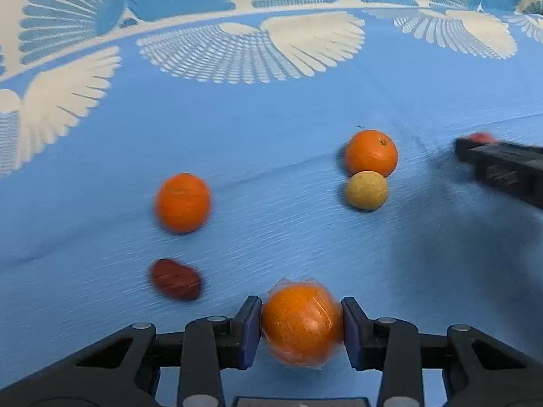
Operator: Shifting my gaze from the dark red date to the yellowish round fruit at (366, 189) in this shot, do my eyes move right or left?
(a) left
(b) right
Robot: b
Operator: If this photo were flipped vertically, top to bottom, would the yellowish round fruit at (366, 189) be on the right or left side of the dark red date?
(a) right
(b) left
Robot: a
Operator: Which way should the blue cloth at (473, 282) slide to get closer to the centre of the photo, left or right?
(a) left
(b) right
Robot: a
